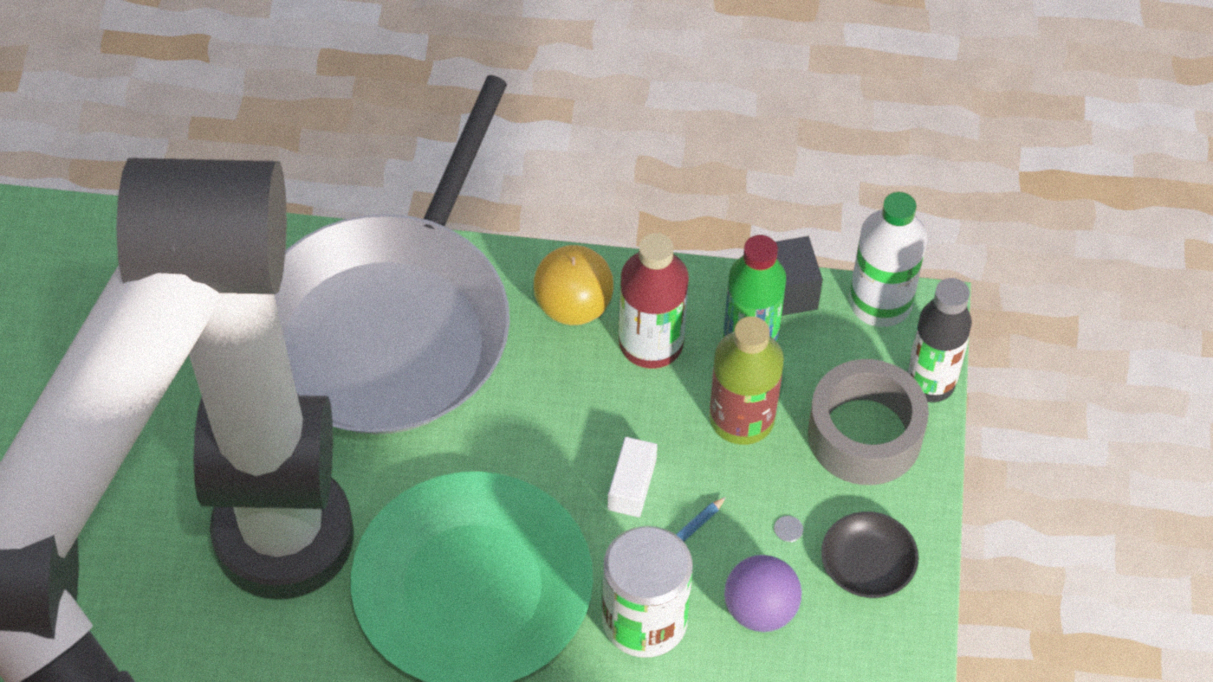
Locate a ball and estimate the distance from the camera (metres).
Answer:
[762, 593], 1.974 metres

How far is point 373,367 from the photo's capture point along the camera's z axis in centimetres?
216.1

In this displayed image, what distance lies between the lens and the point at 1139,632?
288.0 centimetres

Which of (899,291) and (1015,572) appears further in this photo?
(1015,572)

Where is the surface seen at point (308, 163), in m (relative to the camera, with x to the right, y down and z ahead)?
(-0.418, -0.249, 3.256)

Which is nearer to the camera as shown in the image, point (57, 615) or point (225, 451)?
point (57, 615)

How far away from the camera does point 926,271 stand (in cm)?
317.0

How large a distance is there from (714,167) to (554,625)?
4.452 feet

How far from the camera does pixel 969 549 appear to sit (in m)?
2.940

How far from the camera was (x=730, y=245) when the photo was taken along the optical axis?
3.189m

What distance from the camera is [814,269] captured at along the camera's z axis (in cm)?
217.0

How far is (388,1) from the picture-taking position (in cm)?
341.9

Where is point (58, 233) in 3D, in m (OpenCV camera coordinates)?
(-0.529, -0.104, 2.244)

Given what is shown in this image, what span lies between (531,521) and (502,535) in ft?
0.095

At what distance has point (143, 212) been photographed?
5.170ft

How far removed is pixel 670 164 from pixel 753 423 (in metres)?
1.212

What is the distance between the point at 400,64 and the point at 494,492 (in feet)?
4.585

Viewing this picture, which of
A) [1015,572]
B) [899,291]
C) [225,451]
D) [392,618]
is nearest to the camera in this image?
[225,451]
